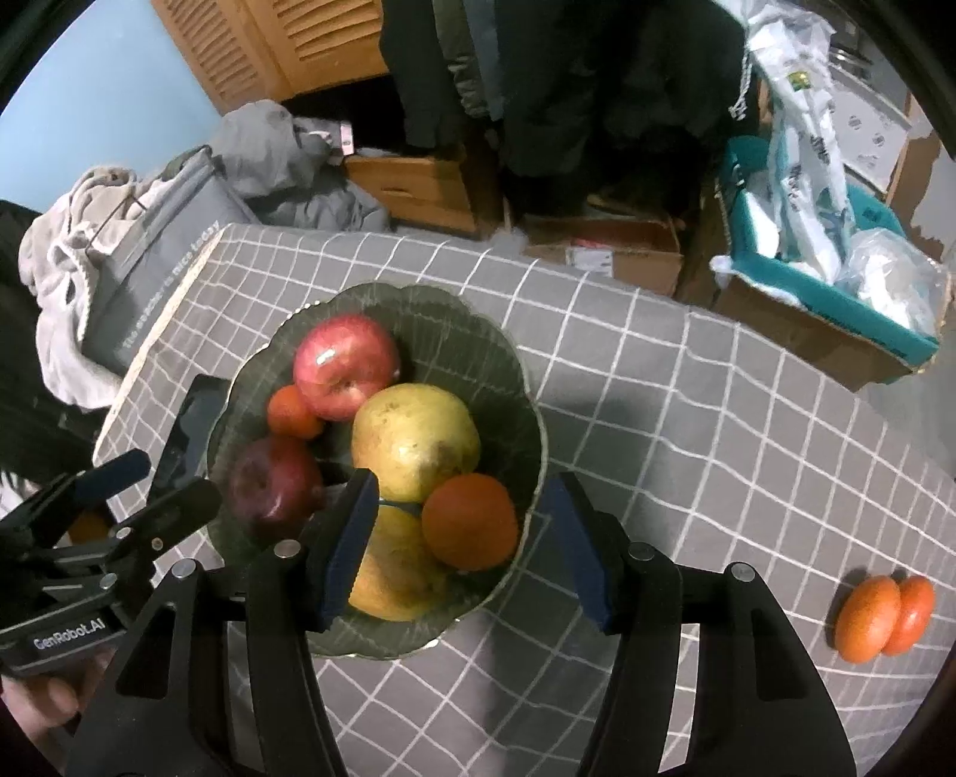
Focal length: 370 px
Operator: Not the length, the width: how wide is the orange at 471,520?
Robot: My estimate is 4.2 centimetres.
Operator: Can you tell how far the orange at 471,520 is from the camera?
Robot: 14.9 centimetres, roughly.
